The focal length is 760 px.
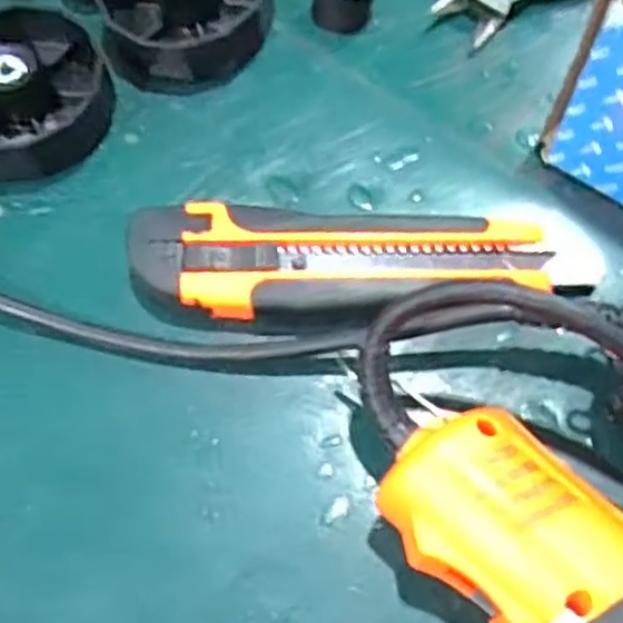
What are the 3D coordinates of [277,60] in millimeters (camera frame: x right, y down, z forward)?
(-14, -101, 314)

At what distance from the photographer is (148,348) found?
0.261 meters

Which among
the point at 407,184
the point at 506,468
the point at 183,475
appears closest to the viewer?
the point at 506,468

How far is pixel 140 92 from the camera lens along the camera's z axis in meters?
0.312

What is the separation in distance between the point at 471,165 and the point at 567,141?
36mm

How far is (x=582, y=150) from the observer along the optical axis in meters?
0.269

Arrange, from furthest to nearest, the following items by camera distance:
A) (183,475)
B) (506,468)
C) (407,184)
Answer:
(407,184) > (183,475) > (506,468)

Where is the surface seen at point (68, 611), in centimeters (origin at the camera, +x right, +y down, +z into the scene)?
(-7.3, 9.0, 22.6)

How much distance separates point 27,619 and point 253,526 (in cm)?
7.2

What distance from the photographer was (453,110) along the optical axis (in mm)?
301

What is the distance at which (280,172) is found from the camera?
29.3 cm

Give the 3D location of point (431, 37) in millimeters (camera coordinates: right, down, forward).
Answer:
(50, -114, 321)

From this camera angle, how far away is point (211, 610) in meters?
0.225

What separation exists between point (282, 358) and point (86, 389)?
0.214 feet

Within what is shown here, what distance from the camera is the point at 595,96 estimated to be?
0.250 m

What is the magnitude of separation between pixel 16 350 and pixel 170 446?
0.064 metres

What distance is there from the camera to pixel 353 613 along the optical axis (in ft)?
0.736

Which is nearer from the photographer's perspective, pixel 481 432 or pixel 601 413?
pixel 481 432

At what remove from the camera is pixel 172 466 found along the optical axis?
0.242 m

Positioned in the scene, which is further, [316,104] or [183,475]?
[316,104]

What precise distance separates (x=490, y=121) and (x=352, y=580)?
0.587 feet

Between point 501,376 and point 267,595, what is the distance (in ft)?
0.341

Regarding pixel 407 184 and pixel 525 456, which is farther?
pixel 407 184
